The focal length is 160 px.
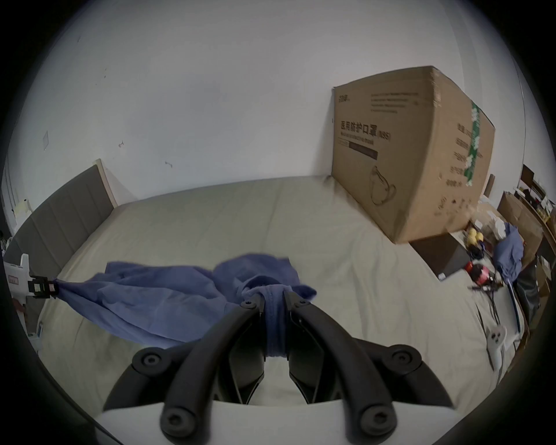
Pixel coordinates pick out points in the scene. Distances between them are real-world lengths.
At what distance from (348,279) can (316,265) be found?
82 millimetres

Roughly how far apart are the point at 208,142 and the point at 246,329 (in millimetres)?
893

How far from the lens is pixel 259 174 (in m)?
0.88

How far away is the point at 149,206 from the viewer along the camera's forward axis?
0.72 meters

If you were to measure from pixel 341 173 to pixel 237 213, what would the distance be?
53.8 centimetres

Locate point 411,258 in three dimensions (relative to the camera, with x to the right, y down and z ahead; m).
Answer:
(0.375, 0.099, 0.357)

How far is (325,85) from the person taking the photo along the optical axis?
61.5 centimetres

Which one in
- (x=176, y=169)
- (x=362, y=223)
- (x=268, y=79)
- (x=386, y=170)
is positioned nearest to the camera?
(x=386, y=170)

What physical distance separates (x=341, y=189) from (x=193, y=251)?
25.60 inches

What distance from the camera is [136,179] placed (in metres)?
0.78

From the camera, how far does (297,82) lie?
1.985 ft

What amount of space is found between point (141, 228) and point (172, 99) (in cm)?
65.6

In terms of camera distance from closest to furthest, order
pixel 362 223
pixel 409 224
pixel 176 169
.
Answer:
1. pixel 409 224
2. pixel 362 223
3. pixel 176 169

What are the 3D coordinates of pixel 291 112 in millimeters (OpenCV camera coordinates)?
(67, -549, 699)

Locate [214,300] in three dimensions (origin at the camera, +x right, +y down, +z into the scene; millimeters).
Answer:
(-122, 149, 280)

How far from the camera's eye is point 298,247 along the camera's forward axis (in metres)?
0.43

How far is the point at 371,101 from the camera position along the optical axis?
39.8cm

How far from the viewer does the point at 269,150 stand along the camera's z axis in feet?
2.65

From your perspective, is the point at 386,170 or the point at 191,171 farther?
the point at 191,171

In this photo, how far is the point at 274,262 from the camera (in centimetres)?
37.7

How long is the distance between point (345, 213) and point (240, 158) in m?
0.60

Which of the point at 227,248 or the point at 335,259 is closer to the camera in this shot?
the point at 335,259

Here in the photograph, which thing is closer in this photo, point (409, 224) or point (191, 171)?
point (409, 224)
